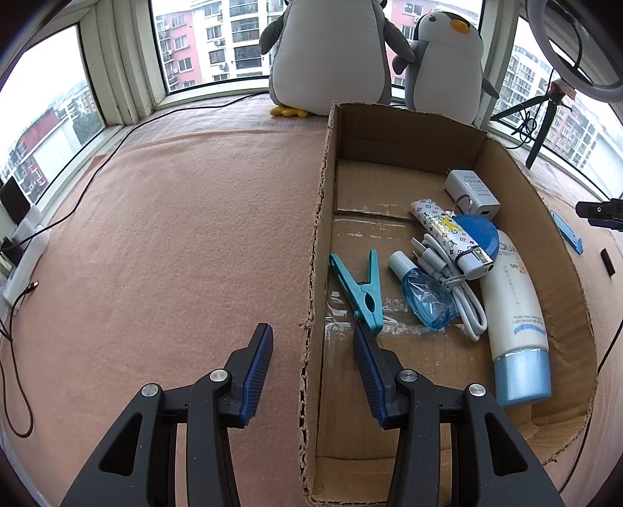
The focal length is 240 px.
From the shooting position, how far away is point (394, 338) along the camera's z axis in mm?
127

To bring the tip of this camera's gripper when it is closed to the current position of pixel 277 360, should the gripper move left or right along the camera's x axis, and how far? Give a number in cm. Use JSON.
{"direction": "left", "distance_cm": 2.0}

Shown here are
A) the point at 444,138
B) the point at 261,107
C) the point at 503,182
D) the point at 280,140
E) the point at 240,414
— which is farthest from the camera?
the point at 261,107

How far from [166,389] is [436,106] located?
442 mm

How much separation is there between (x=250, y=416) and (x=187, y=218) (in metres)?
0.170

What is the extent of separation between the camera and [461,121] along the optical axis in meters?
0.272

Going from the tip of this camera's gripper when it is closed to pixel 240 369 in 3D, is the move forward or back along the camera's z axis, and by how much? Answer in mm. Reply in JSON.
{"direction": "back", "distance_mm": 49}

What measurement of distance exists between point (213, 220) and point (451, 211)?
20.3 cm

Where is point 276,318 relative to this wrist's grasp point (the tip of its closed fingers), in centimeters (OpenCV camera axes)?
(-2.1, -0.4, 0.8)

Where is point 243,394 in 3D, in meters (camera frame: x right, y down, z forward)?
(-0.024, 0.044, 0.071)

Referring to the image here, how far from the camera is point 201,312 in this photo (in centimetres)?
13.9

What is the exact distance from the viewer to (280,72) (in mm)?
248

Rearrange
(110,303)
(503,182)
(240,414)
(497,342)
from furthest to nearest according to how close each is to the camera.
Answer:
(503,182)
(110,303)
(497,342)
(240,414)

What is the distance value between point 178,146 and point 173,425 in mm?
319

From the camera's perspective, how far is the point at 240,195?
19.6cm

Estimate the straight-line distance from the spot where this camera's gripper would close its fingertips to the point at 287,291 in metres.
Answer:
0.030

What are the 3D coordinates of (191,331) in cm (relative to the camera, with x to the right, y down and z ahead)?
(-7.6, 4.1, 13.2)

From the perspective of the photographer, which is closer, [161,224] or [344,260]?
[344,260]

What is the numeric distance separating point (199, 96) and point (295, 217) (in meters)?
0.411

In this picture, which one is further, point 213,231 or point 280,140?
point 280,140

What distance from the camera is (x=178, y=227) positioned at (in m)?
0.177

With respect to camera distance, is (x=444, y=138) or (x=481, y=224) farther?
(x=444, y=138)

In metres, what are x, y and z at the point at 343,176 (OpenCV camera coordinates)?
(0.027, -0.079, 0.201)

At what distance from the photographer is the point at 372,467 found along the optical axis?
0.087 meters

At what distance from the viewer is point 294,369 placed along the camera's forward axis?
12.2 centimetres

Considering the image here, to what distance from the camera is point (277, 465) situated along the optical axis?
0.307 feet

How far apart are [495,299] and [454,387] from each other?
59 mm
